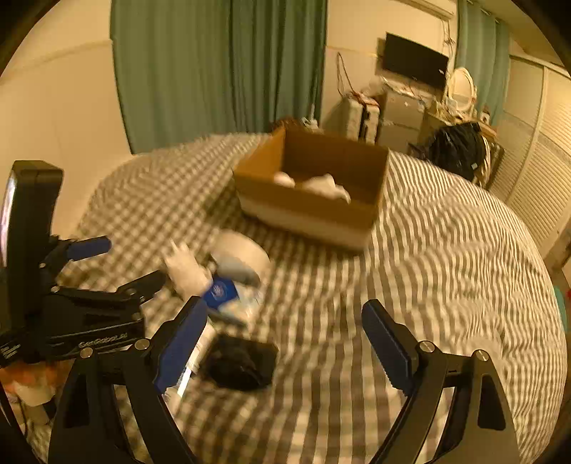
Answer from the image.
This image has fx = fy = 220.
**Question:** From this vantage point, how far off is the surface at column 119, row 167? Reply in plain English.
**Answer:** The depth of the surface at column 119, row 167 is 52.0cm.

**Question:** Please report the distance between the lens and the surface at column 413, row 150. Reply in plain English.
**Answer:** The distance between the lens and the surface at column 413, row 150 is 139.1cm.

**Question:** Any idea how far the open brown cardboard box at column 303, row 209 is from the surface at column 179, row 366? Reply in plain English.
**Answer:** The open brown cardboard box at column 303, row 209 and the surface at column 179, row 366 sit about 25.7cm from each other.

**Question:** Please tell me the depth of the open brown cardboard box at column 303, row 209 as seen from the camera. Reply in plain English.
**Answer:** The camera sees the open brown cardboard box at column 303, row 209 at a depth of 30.0cm.

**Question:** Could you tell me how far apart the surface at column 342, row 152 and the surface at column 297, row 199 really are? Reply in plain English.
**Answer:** The distance from the surface at column 342, row 152 to the surface at column 297, row 199 is 18.1cm.

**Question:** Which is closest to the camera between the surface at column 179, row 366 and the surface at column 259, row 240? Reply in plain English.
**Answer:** The nearer to the camera, of the surface at column 179, row 366 and the surface at column 259, row 240, is the surface at column 179, row 366.

